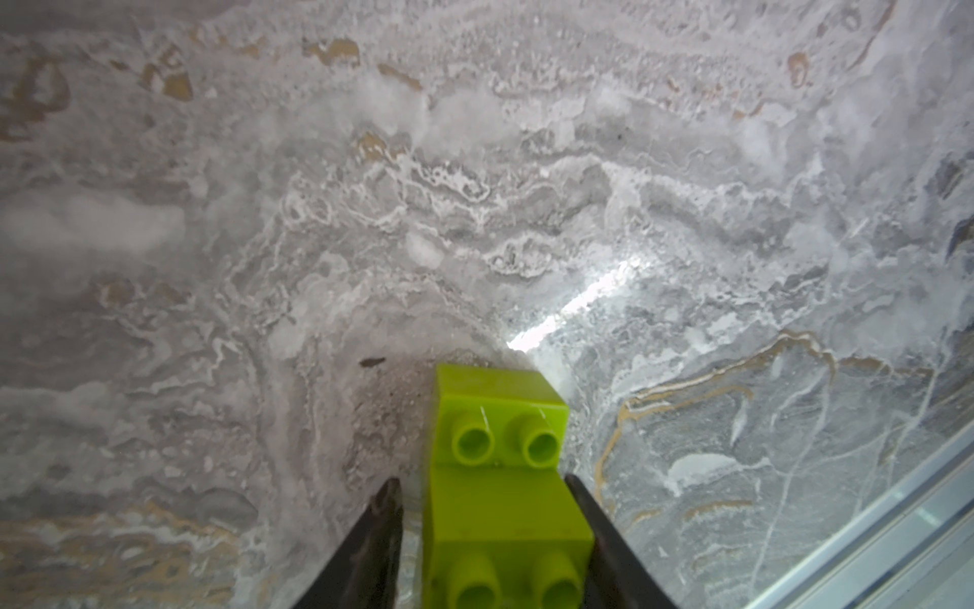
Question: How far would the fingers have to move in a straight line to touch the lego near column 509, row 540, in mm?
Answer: Roughly 33 mm

